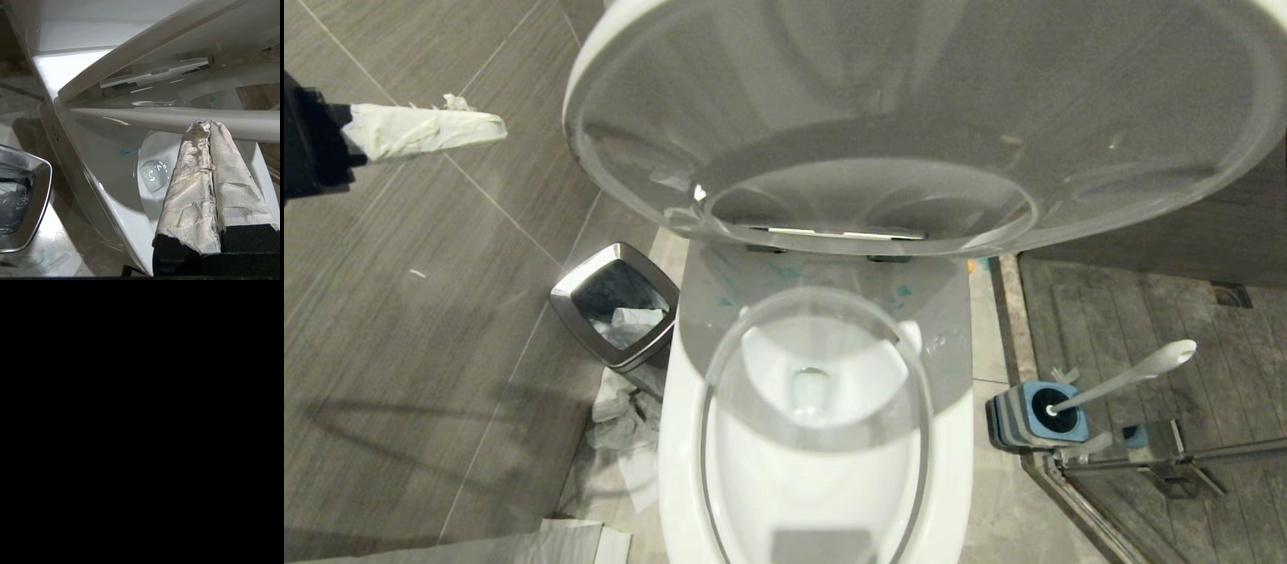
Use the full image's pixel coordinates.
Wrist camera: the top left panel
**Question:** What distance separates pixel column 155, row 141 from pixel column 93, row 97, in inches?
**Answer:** It's about 8.8 in.

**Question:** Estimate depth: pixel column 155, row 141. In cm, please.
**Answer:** About 62.0 cm from the camera.

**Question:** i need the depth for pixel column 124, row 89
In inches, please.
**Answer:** Approximately 18.4 in.

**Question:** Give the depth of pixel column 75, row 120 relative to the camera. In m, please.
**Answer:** Somewhere near 0.433 m.

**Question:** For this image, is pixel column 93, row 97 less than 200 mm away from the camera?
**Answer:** Nope.

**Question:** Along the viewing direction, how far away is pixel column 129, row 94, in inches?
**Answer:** I'd say 18.9 in.

